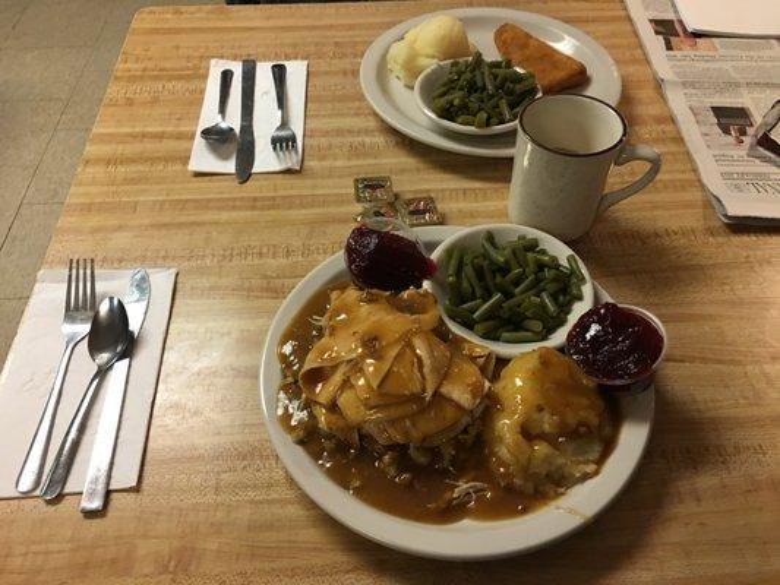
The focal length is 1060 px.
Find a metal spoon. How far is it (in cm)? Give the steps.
Position in the image: (103, 359)
Endpoints: (50, 499), (120, 302)
Span in the image = sqrt((120 - 50)^2 + (499 - 302)^2) = 209 px
Physical span: about 14.3 cm
Depth = focal length * physical span / span in the image = 1060 * 14.3 / 209 = 72.5 cm
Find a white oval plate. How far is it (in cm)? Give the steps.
Position in the image: (458, 531)
Endpoints: (262, 394), (593, 516)
Span in the image = sqrt((593 - 262)^2 + (516 - 394)^2) = 353 px
Physical span: about 20.8 cm
Depth = focal length * physical span / span in the image = 1060 * 20.8 / 353 = 62.5 cm
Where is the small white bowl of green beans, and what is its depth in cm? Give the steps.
Position in the image: (510, 287)
Endpoints: (436, 272), (591, 304)
Span in the image = sqrt((591 - 436)^2 + (304 - 272)^2) = 158 px
Physical span: about 10.9 cm
Depth = focal length * physical span / span in the image = 1060 * 10.9 / 158 = 73.1 cm
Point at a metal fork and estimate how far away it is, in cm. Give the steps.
Position in the image: (72, 338)
Endpoints: (25, 490), (90, 259)
Span in the image = sqrt((90 - 25)^2 + (490 - 259)^2) = 240 px
Physical span: about 16.7 cm
Depth = focal length * physical span / span in the image = 1060 * 16.7 / 240 = 73.8 cm
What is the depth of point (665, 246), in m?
0.80
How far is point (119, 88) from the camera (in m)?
0.94
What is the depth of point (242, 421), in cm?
69.1
